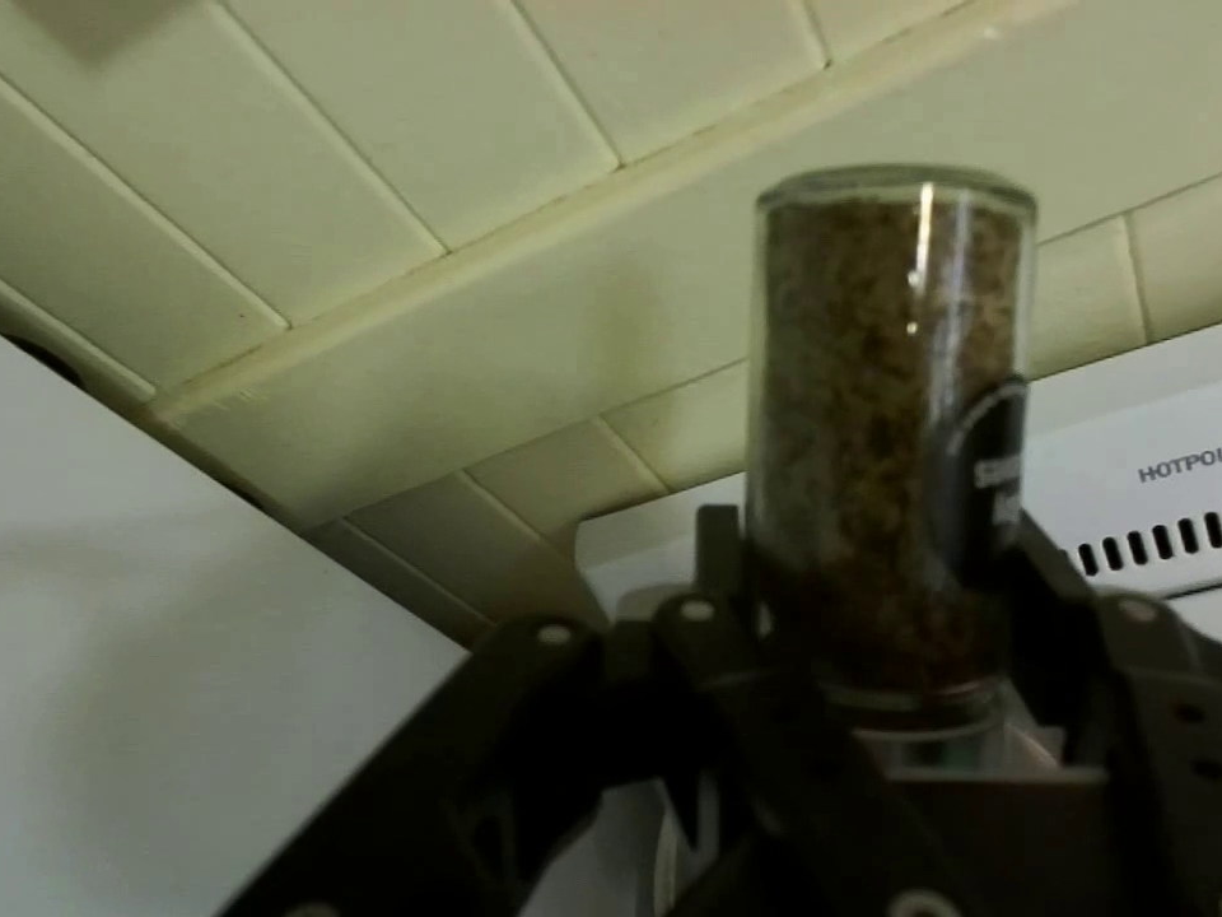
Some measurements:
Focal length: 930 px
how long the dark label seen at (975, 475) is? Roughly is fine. 3 cm
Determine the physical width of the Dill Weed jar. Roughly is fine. 4 cm
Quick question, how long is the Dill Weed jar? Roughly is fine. 8 cm
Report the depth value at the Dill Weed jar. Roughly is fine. 13 cm
